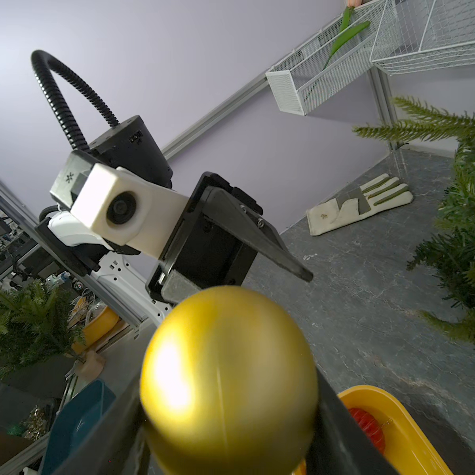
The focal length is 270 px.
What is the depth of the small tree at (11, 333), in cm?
68.4
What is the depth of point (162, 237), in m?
0.177
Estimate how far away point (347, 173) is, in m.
0.848
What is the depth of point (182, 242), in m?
0.170
